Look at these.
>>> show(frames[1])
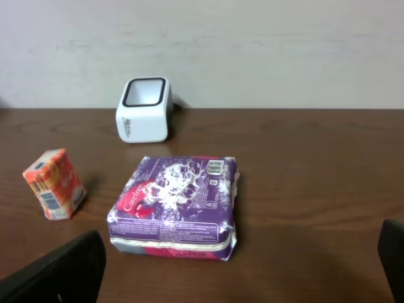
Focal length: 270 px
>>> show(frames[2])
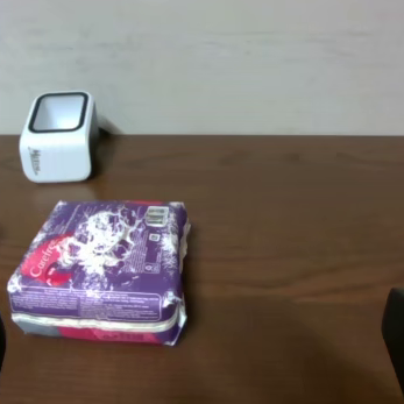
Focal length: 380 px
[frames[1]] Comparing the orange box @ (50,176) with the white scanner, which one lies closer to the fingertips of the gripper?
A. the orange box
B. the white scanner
A
